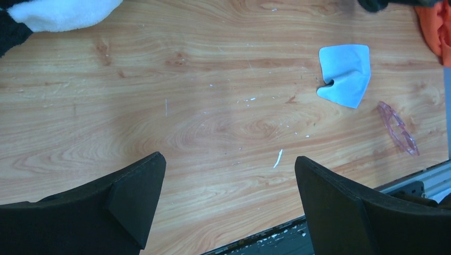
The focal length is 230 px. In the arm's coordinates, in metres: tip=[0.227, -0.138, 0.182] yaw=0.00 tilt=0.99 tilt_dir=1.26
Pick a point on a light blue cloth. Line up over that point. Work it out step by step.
Light blue cloth: pixel (343, 58)
Where the gripper would land: (175, 147)
Offset right in the image ≈ 0.312 m
Offset up in the image ≈ 0.171 m
Image right, in the arm's axes = (cos(yaw), sin(yaw)) = (cos(0.00), sin(0.00)) = (1.000, 0.000)
Image up, in the arm's axes = (-sin(yaw), cos(yaw)) = (0.000, 1.000)
Move = offset right × image right + offset up × image up = 0.312 × (1.000, 0.000) + 0.171 × (0.000, 1.000) = (0.312, 0.171) m
Goal = tip + move = (0.227, -0.138) + (0.312, 0.171) = (0.539, 0.033) m
Length of the move = √(0.312² + 0.171²) = 0.356 m
Lined up to begin with (within 0.02 m)? 0.356 ≥ 0.02, so no
